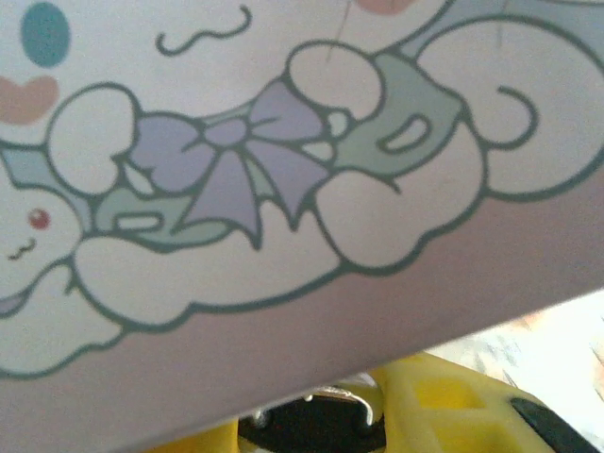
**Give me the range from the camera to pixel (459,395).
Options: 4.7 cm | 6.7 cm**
6.7 cm

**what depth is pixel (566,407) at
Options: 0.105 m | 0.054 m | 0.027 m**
0.105 m

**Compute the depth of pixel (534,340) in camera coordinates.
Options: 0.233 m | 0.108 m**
0.108 m

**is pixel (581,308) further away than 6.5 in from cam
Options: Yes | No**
No

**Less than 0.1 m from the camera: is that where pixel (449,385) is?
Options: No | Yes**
Yes

